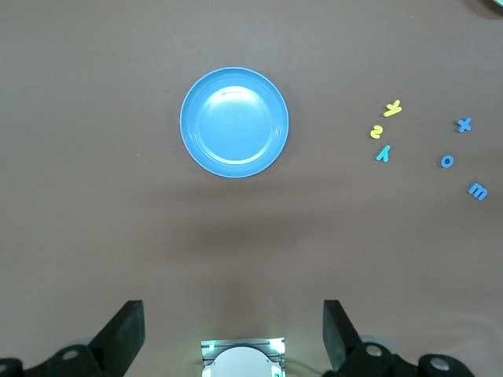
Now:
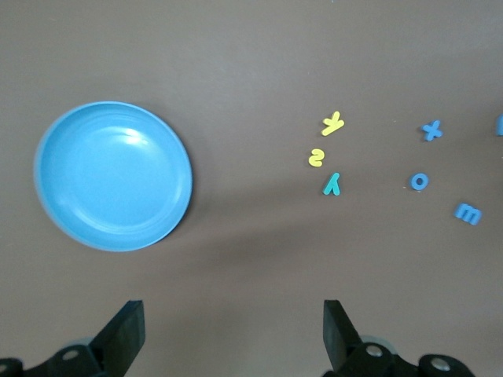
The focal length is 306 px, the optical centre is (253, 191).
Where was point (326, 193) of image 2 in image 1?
[378, 159]
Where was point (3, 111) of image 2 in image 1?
[161, 63]
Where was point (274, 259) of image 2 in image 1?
[331, 202]
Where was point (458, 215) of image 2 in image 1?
[470, 191]
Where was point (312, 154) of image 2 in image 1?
[374, 129]
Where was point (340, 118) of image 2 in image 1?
[399, 106]
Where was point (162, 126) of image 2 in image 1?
[275, 91]
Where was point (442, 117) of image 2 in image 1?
[474, 116]
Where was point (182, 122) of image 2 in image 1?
[286, 91]
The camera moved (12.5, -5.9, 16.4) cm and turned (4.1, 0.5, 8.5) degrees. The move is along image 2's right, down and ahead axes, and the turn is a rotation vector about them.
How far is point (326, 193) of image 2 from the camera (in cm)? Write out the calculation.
Same point in image 1: (378, 159)
Lens distortion: small
Corrected for the turn = (378, 159) rotated by (-4.1, -0.5, -8.5) degrees = (370, 163)
Disparity in x = 370 - 326 = 44 px
Pixels from centre = 370 - 253 = 117 px
Depth = (focal length * move right - pixels from centre * move ahead) / disparity = (306 * 12.5 - 117 * 16.4) / 44 = (3825 - 1918.8) / 44 = 1906.2 / 44 = 43.3 cm
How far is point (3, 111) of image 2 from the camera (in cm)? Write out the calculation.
Same point in image 1: (161, 63)
Lens distortion: small
Corrected for the turn = (161, 63) rotated by (-4.1, -0.5, -8.5) degrees = (144, 102)
Disparity in x = 144 - 3 = 141 px
Pixels from centre = 144 - 253 = -109 px
Depth = (focal length * move right - pixels from centre * move ahead) / disparity = (306 * 12.5 - (-109) * 16.4) / 141 = (3825 - (-1787.6)) / 141 = 5612.6 / 141 = 39.8 cm
